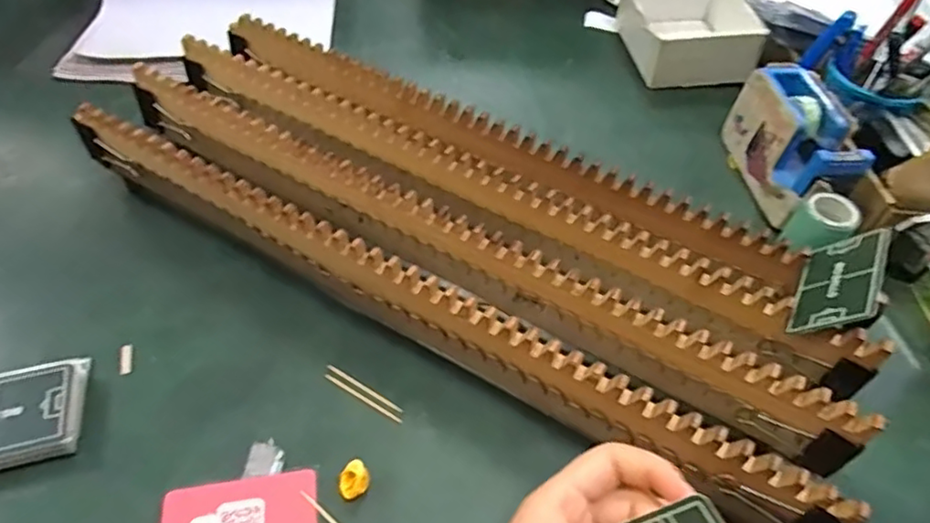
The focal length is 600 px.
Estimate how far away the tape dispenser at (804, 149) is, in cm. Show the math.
Edges: (768, 64), (843, 177)
Physical size ≈ 12.1 cm
Size in the image = √((843 - 768)² + (177 - 64)²) = 136 px
Depth = focal length · physical size / size in the image = 600 · 12.1 / 136 = 53.4 cm
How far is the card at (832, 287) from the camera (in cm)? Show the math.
Edges: (786, 332), (892, 229)
Physical size ≈ 9.2 cm
Size in the image = √((892 - 786)² + (332 - 229)²) = 148 px
Depth = focal length · physical size / size in the image = 600 · 9.2 / 148 = 37.3 cm
